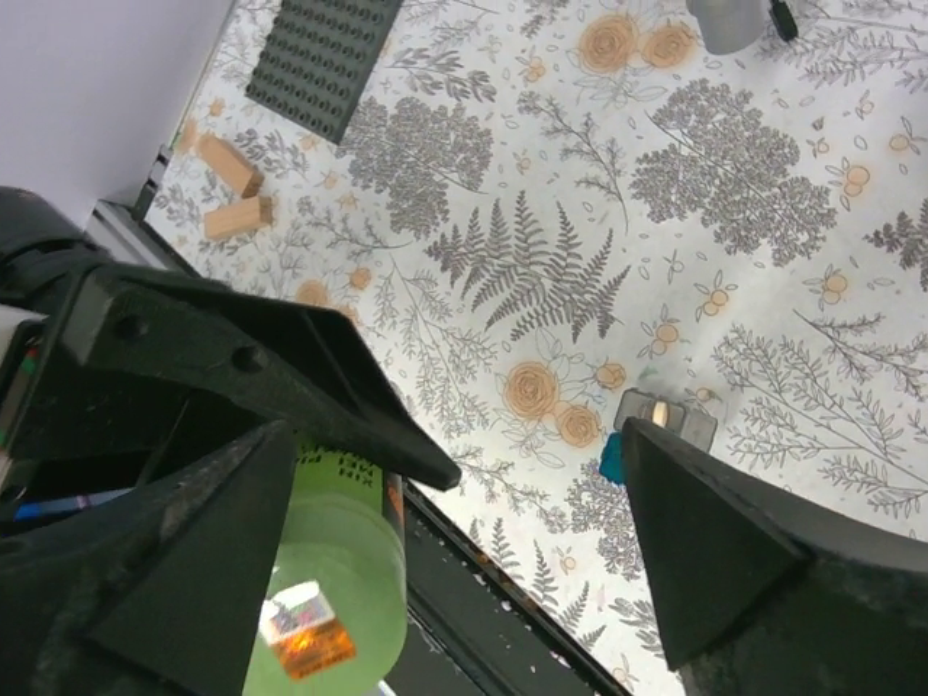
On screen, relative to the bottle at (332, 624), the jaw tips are higher.
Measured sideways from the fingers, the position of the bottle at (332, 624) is 1.2 in to the left.
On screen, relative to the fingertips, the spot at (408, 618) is lower.
